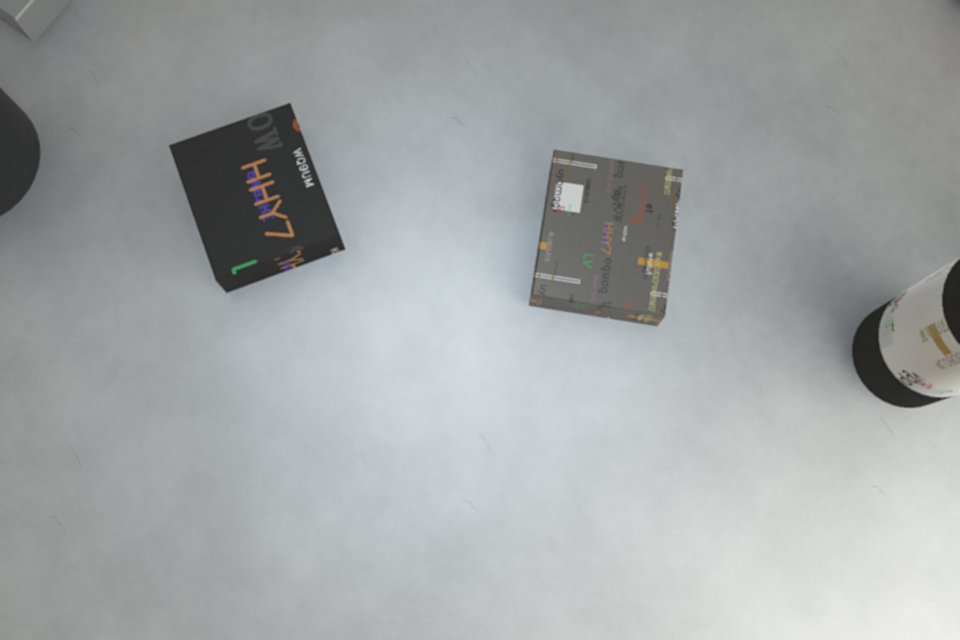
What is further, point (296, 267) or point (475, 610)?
point (296, 267)

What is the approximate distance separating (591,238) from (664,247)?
4.0 centimetres

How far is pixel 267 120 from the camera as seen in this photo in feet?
1.933

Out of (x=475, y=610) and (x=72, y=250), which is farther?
(x=72, y=250)

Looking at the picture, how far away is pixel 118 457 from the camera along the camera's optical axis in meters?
0.574

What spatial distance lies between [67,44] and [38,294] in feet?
0.503

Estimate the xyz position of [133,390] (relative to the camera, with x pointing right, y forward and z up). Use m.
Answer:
(-0.191, 0.583, -0.039)

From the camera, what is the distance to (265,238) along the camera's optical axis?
57.4cm

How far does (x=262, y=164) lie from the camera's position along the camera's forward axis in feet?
1.914

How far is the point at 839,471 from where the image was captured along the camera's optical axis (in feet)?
1.895

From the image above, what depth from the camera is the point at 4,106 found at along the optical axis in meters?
0.568

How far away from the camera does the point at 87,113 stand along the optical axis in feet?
2.031

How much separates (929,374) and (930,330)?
0.034 meters

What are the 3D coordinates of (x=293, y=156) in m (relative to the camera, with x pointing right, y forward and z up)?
(-0.103, 0.585, 0.090)

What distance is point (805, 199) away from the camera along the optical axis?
61.3 centimetres

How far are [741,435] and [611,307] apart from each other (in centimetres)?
10.2

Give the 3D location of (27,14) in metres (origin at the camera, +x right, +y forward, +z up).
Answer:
(-0.260, 0.608, 0.176)

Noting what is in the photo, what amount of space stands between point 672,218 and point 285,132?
220 mm

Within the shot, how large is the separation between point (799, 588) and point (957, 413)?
133mm

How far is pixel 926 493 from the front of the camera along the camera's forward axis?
1.888ft
